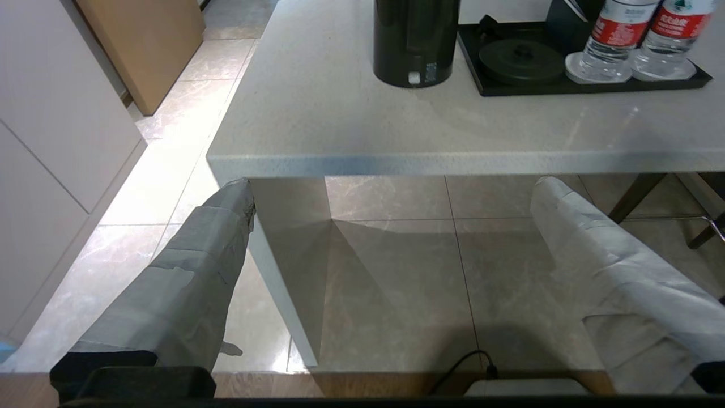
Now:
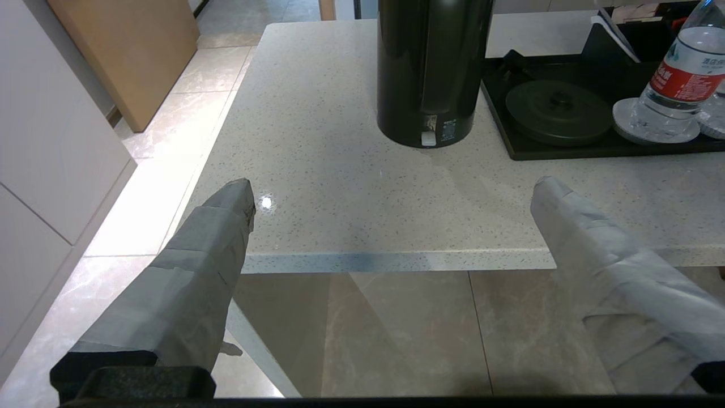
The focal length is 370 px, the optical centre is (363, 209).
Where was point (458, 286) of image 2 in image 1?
[448, 252]
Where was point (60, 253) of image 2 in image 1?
[77, 220]
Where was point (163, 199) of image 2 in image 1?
[173, 175]
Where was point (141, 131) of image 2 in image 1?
[151, 115]
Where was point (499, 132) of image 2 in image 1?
[473, 78]
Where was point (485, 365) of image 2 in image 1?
[471, 319]
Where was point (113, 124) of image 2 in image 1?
[126, 105]
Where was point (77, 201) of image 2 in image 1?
[94, 173]
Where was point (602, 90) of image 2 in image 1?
[558, 46]
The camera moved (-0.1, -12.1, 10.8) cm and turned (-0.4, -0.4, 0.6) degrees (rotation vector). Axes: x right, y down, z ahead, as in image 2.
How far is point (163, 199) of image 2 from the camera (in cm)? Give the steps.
Same point in image 1: (173, 175)
Lens distortion: small
Without the rotation = (173, 175) rotated by (0.4, 0.4, -0.6) degrees = (176, 174)
Parallax in y = 174 - 199 = -25 px
Pixels from centre = 174 - 209 = -35 px
Depth = (focal length · move down - pixels from centre · move ahead) / parallax = (370 · (-12.1) - (-35) · 10.8) / (-25) = (-4477 - (-378)) / (-25) = -4099 / (-25) = 164.0 cm
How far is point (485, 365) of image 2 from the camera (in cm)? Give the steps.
Same point in image 1: (471, 319)
Lens distortion: small
Without the rotation = (471, 319) rotated by (0.4, 0.4, -0.6) degrees = (475, 315)
Parallax in y = 315 - 365 = -50 px
Pixels from centre = 315 - 209 = 106 px
Depth = (focal length · move down - pixels from centre · move ahead) / parallax = (370 · (-12.1) - 106 · 10.8) / (-50) = (-4477 - 1144.8) / (-50) = -5621.8 / (-50) = 112.4 cm
